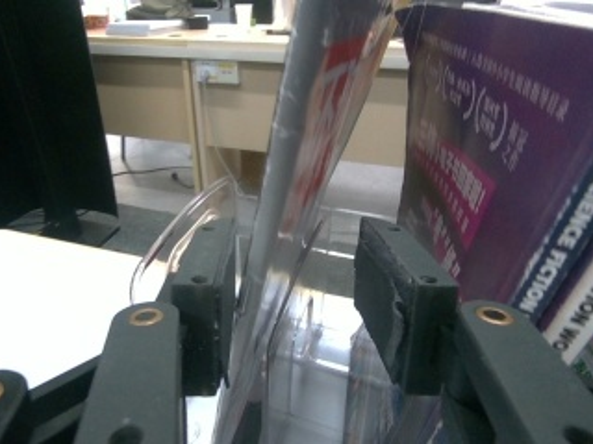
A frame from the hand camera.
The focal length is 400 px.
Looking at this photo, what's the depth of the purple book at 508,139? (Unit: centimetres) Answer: 11.1
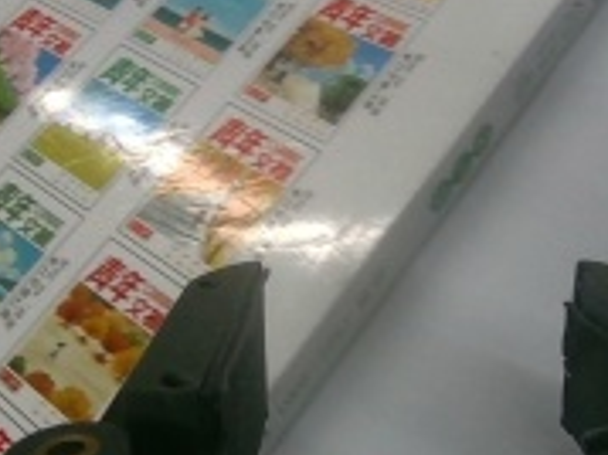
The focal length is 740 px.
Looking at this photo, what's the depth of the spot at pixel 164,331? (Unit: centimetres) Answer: 8.1
